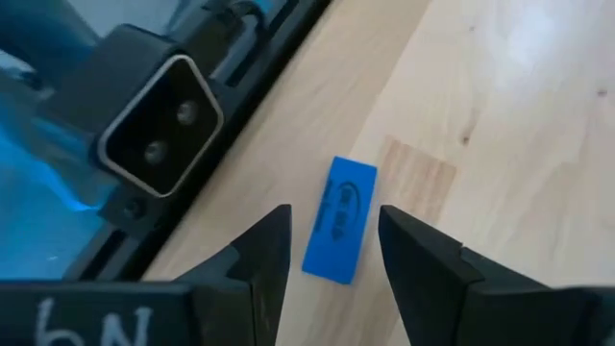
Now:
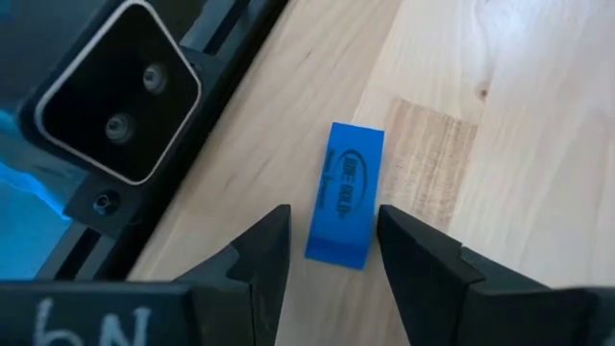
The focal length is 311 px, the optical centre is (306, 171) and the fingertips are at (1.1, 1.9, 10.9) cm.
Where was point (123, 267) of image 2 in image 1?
[143, 265]
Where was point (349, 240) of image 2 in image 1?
[340, 258]
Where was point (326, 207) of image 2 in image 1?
[322, 229]
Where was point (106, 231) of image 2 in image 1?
[132, 233]
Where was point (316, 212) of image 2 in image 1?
[313, 234]
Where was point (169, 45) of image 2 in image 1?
[200, 88]
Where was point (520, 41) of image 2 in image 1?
[502, 98]
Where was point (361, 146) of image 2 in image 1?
[357, 179]
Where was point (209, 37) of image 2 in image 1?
[232, 70]
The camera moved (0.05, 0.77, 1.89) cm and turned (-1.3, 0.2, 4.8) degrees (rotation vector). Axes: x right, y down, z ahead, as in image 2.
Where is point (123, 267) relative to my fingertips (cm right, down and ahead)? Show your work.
Same point in image 1: (143, 265)
Lens distortion: small
Without the rotation = (143, 265) rotated by (1.3, -0.2, -4.8) degrees = (151, 271)
Disparity in x = 151 - 123 = 28 px
Pixels from centre = 151 - 306 = -155 px
Depth = (focal length * move right - pixels from centre * move ahead) / disparity = (311 * 0.05 - (-155) * 1.89) / 28 = (15.55 - (-292.95)) / 28 = 308.5 / 28 = 11.0 cm
Right of the camera = (x - centre x) * depth / focal length = (123 - 306) * 11.0 / 311 = -6.5 cm
Down from the camera = (y - centre y) * depth / focal length = (267 - 171) * 11.0 / 311 = 3.4 cm
From the fingertips = (right, down, depth) - fingertips = (-6.5, 3.4, 11.0) - (1.1, 1.9, 10.9) = (-7.6, 1.5, 0.1) cm
Would the fingertips close on that exact spot? no
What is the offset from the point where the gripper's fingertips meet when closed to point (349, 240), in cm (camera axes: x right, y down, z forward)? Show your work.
Same point in image 1: (340, 258)
Lens distortion: small
Without the rotation = (340, 258) rotated by (1.3, -0.2, -4.8) degrees = (346, 247)
Disparity in y = 247 - 240 = 7 px, too small to triangulate
Depth: about 10.1 cm
Right of the camera = (x - centre x) * depth / focal length = (349 - 306) * 10.1 / 311 = 1.4 cm
Down from the camera = (y - centre y) * depth / focal length = (240 - 171) * 10.1 / 311 = 2.2 cm
From the fingertips = (right, down, depth) - fingertips = (1.4, 2.2, 10.1) - (1.1, 1.9, 10.9) = (0.3, 0.3, -0.8) cm
Would the fingertips close on that exact spot? yes
